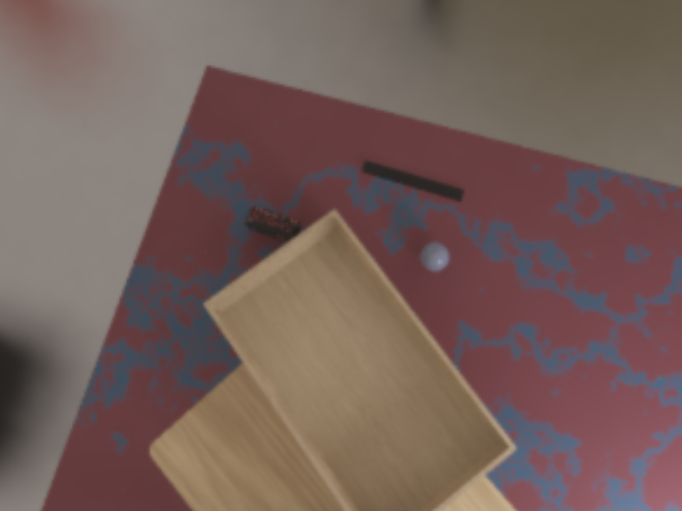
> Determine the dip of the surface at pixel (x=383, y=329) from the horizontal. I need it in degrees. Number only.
0
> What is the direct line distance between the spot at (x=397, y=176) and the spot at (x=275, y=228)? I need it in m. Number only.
0.20
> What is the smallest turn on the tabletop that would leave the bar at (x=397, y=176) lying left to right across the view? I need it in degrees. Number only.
18
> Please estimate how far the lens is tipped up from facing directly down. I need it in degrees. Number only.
11
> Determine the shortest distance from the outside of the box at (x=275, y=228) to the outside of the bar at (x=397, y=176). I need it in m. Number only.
0.12
